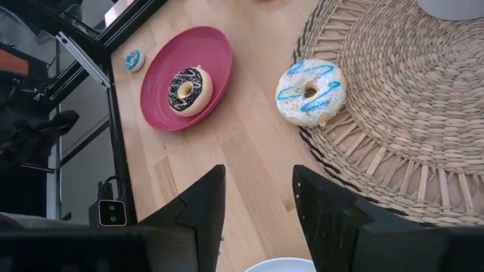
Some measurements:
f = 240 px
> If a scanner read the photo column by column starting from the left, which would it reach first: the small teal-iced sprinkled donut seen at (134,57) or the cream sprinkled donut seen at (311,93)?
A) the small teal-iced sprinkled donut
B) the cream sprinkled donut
A
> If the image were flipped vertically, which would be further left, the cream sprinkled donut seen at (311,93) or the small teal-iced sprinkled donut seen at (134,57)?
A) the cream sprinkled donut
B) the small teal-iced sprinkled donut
B
